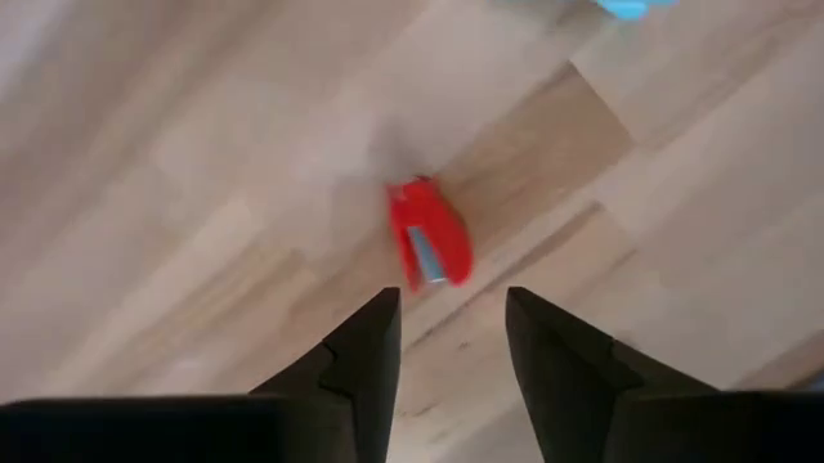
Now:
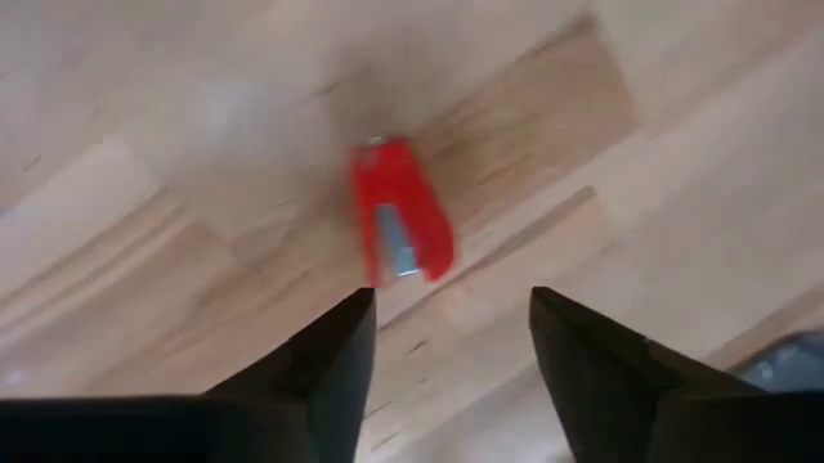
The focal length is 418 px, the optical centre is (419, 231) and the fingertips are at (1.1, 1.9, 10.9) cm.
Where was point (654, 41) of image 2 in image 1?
[634, 75]
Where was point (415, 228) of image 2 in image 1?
[437, 243]
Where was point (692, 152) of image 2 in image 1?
[693, 162]
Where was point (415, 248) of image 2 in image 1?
[440, 260]
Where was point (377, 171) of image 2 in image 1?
[408, 202]
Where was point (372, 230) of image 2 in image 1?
[408, 247]
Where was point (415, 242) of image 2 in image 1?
[439, 254]
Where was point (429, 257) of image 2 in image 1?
[452, 267]
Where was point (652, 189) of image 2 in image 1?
[660, 198]
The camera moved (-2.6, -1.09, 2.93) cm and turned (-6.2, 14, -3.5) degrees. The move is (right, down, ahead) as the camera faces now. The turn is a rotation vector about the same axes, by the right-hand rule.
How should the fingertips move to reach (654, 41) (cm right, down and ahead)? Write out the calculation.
In image 1: (634, 75)
Lens distortion: small
Corrected for the turn = (634, 75) rotated by (6.2, -14, 3.5) degrees = (533, 48)
Parallax in x = 533 - 654 = -121 px
Pixels from centre = 533 - 419 = 114 px
Depth = (focal length * move right - pixels from centre * move ahead) / parallax = (418 * (-2.6) - 114 * 2.93) / (-121) = (-1086.8 - 334.02) / (-121) = -1420.82 / (-121) = 11.7 cm
Right of the camera = (x - centre x) * depth / focal length = (654 - 419) * 11.7 / 418 = 6.6 cm
Down from the camera = (y - centre y) * depth / focal length = (41 - 231) * 11.7 / 418 = -5.3 cm
Offset = (right, down, depth) - fingertips = (6.6, -5.3, 11.7) - (1.1, 1.9, 10.9) = (5.5, -7.2, 0.8) cm
Would closing now pinch that exact spot? no
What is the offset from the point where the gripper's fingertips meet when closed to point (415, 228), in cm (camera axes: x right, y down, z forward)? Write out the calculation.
In image 1: (437, 243)
Lens distortion: small
Corrected for the turn = (437, 243) rotated by (6.2, -14, 3.5) degrees = (334, 195)
Parallax in x = 334 - 415 = -81 px
Pixels from centre = 334 - 419 = -85 px
Depth = (focal length * move right - pixels from centre * move ahead) / parallax = (418 * (-2.6) - (-85) * 2.93) / (-81) = (-1086.8 - (-249.05)) / (-81) = -837.75 / (-81) = 10.3 cm
Right of the camera = (x - centre x) * depth / focal length = (415 - 419) * 10.3 / 418 = -0.1 cm
Down from the camera = (y - centre y) * depth / focal length = (228 - 231) * 10.3 / 418 = -0.1 cm
Offset = (right, down, depth) - fingertips = (-0.1, -0.1, 10.3) - (1.1, 1.9, 10.9) = (-1.2, -2.0, -0.6) cm
Would closing now pinch that exact spot? no
